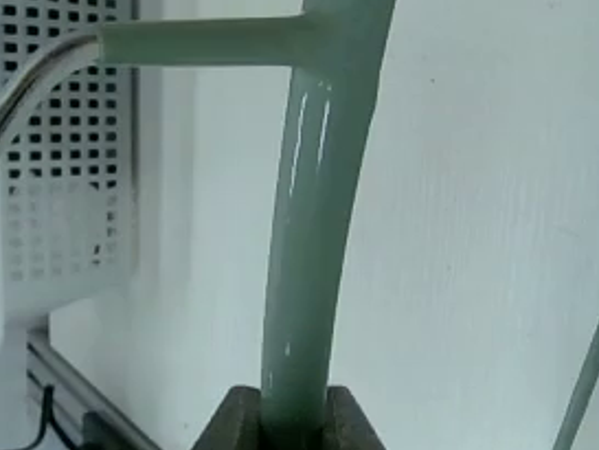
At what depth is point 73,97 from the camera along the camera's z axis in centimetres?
53.4

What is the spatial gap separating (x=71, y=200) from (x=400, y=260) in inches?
10.67

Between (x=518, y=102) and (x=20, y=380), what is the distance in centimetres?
72.7

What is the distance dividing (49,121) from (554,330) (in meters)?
0.350

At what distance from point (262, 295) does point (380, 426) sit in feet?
0.368

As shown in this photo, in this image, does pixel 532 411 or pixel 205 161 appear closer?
pixel 532 411

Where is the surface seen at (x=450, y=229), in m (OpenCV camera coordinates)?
(0.056, 0.002, 0.318)

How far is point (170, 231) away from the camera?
0.544m

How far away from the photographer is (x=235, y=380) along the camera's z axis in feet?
1.560

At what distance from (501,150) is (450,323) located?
6.8 centimetres

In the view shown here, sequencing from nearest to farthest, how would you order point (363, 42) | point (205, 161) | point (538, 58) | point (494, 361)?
point (363, 42) → point (538, 58) → point (494, 361) → point (205, 161)

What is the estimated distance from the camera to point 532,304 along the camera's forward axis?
0.284 meters

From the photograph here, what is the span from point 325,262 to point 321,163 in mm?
14

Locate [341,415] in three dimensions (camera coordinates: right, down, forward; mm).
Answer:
(6, 28, 124)

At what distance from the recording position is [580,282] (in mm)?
267

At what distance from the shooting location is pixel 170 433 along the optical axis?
562 mm

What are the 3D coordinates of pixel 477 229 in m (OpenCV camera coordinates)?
(0.063, 0.002, 0.306)

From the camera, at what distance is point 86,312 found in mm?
701

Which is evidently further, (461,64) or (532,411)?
(461,64)

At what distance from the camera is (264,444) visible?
125 millimetres

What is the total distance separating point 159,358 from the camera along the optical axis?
1.870 ft

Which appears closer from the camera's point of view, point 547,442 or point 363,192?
point 547,442

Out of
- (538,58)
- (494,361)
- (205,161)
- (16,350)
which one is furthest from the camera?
(16,350)
